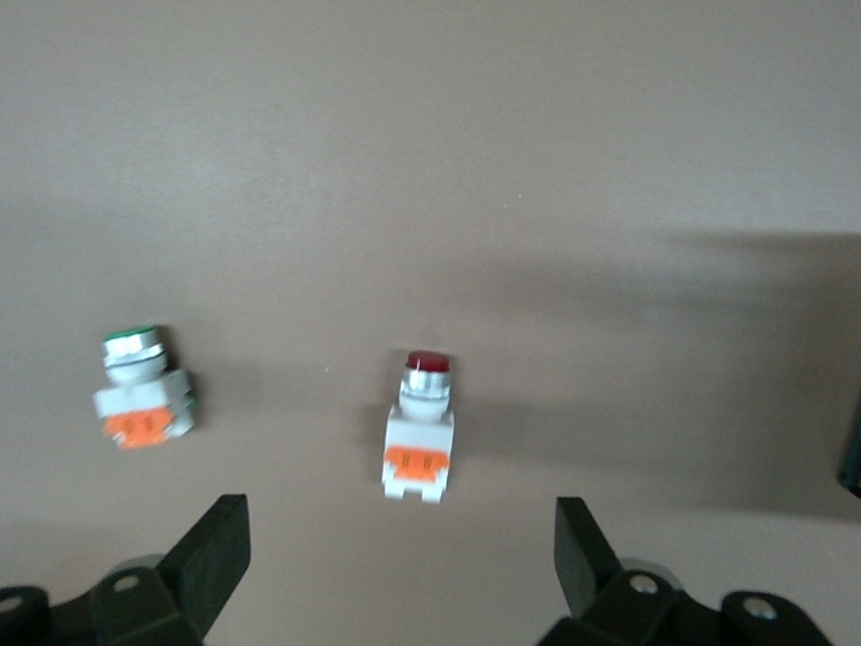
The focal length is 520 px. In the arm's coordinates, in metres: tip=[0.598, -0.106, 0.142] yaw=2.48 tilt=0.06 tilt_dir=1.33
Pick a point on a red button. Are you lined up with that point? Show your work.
Red button: pixel (420, 431)
Spot straight below the gripper: (410, 410)
Error right in the picture ≈ 0.006 m
Error up in the picture ≈ -0.012 m
Picture right, in the arm's axes = (cos(yaw), sin(yaw)) = (cos(2.48), sin(2.48)) = (-0.789, 0.614)
Picture up, in the arm's axes = (-sin(yaw), cos(yaw)) = (-0.614, -0.789)
Move = error right × picture right + error up × picture up = 0.006 × (-0.789, 0.614) + (-0.012) × (-0.614, -0.789) = (0.003, 0.013) m
Target = tip + move = (0.598, -0.106) + (0.003, 0.013) = (0.601, -0.093) m
Length of the move = √(0.003² + 0.013²) = 0.013 m
Lined up (within 0.02 m)? 0.013 < 0.02, so yes
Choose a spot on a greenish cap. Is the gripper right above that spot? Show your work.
Greenish cap: pixel (131, 333)
Spot straight below the gripper: (410, 410)
Error right in the picture ≈ -0.152 m
Error up in the picture ≈ 0.045 m
Picture right, in the arm's axes = (cos(yaw), sin(yaw)) = (cos(2.48), sin(2.48)) = (-0.789, 0.614)
Picture up, in the arm's axes = (-sin(yaw), cos(yaw)) = (-0.614, -0.789)
Move = error right × picture right + error up × picture up = -0.152 × (-0.789, 0.614) + 0.045 × (-0.614, -0.789) = (0.092, -0.129) m
Target = tip + move = (0.598, -0.106) + (0.092, -0.129) = (0.690, -0.235) m
Length of the move = √(0.092² + (-0.129)²) = 0.158 m
Lined up (within 0.02 m)? 0.158 ≥ 0.02, so no
